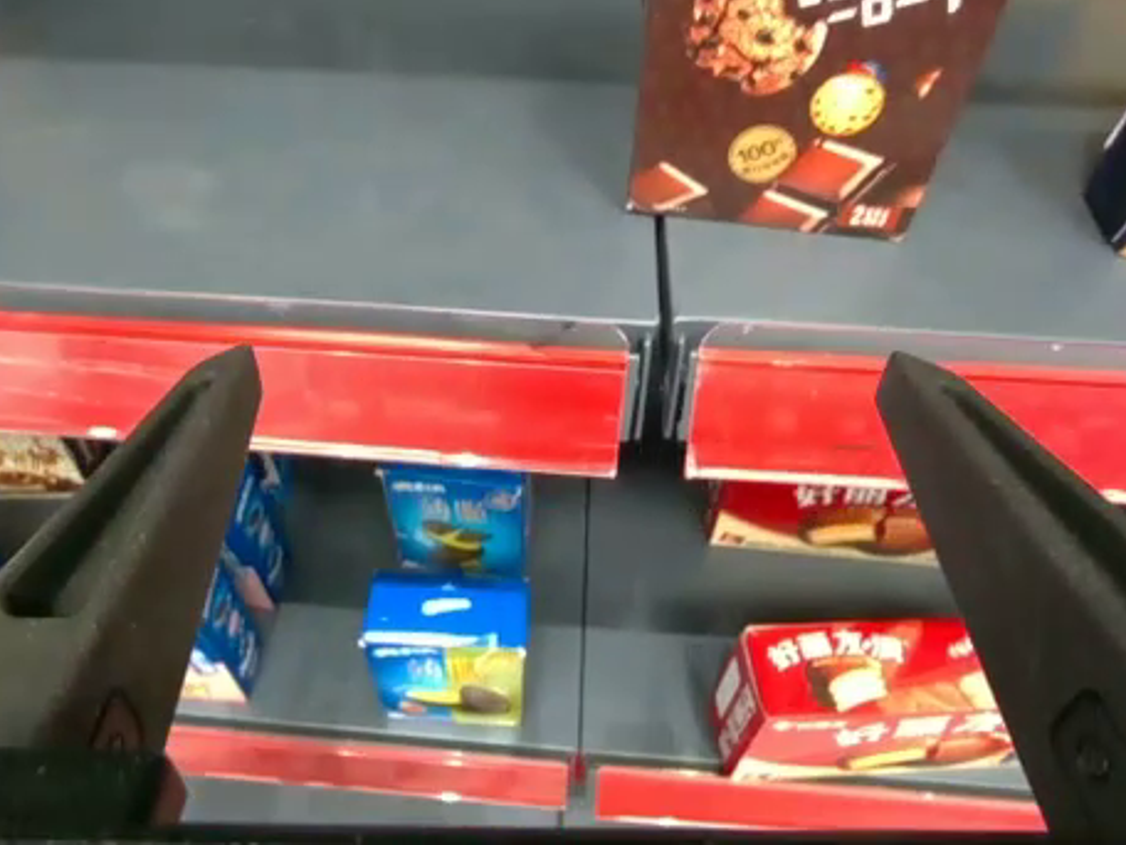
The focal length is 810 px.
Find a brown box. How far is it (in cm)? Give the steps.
Pixel: (813, 53)
Edges: (643, 75), (963, 97)
Size in the image = sqrt((963 - 643)^2 + (97 - 75)^2) = 321 px
True size: about 8.7 cm
Distance = focal length * true size / size in the image = 810 * 8.7 / 321 = 22.0 cm
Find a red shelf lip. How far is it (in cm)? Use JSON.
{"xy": [376, 396], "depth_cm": 24.5}
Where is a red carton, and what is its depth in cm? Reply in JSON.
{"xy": [848, 697], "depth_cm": 46.0}
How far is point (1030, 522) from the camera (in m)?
0.089
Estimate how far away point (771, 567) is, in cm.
62.9
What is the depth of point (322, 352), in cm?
24.0
